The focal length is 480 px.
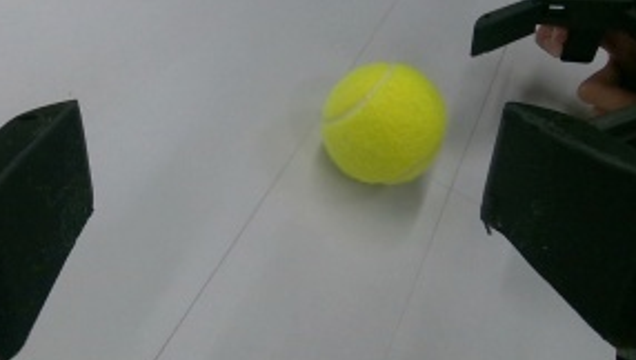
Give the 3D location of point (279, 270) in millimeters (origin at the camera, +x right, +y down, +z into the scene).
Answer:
(-21, 46, 249)

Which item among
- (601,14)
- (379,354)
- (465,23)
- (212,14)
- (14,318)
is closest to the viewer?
(14,318)

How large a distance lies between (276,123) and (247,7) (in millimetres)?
109

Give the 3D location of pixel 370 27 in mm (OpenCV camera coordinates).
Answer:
(39, -117, 374)

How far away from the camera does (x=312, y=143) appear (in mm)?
299

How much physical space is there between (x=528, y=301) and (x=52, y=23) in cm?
33.2

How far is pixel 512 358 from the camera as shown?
25.9cm

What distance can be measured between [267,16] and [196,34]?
0.06 m

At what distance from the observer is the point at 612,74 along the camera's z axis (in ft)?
1.02

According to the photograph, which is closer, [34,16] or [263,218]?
[263,218]

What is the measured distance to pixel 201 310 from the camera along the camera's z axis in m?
0.23

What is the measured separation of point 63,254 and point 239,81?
0.781 ft

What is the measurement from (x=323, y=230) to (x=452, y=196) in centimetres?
8.8

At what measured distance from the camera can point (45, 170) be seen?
0.08 metres

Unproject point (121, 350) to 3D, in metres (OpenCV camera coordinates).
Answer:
(-0.087, 0.076, 0.206)

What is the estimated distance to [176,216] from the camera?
0.25 metres

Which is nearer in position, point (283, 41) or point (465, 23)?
point (283, 41)

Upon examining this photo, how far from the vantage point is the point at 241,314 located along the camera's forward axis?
23.1cm

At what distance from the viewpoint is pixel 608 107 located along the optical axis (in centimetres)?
31.0

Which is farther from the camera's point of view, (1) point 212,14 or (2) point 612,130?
(1) point 212,14

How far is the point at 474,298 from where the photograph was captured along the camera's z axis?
271 millimetres

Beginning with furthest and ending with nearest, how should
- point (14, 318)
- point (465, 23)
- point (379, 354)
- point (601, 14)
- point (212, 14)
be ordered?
point (465, 23), point (212, 14), point (601, 14), point (379, 354), point (14, 318)

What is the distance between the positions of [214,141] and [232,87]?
45 millimetres
